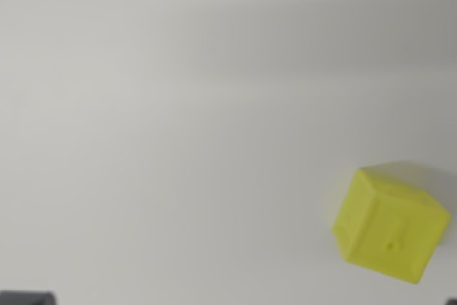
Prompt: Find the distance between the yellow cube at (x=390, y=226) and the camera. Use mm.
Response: 323 mm

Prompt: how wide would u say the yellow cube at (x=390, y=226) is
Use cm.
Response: 7.0 cm

